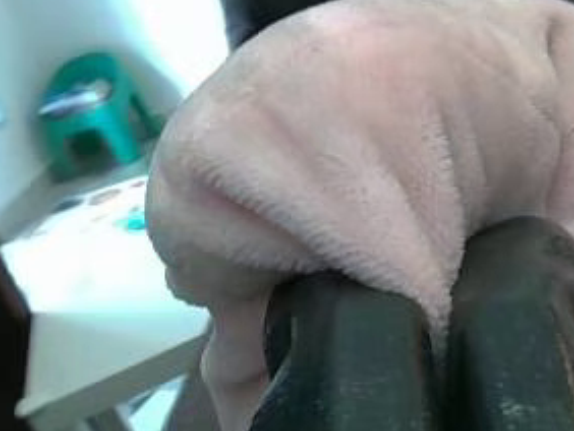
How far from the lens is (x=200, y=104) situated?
3.67 inches

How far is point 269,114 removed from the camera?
87 millimetres

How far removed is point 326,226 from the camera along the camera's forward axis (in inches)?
3.19

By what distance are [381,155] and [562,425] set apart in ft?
0.113

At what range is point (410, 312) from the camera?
0.075m

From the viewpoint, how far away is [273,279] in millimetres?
91

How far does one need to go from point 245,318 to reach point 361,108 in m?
0.032

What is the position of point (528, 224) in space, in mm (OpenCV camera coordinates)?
(28, 1, 93)

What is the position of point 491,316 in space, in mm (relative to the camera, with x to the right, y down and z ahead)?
(18, 9, 72)

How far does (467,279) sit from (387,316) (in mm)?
12

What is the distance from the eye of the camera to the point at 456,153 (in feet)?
0.294

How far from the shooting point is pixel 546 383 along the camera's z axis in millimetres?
63

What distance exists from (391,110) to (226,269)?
0.026m

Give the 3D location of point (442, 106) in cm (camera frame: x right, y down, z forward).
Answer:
(1.7, -1.2, 9.0)

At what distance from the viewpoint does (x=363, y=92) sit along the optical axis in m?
0.086

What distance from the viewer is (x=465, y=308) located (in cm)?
7.6
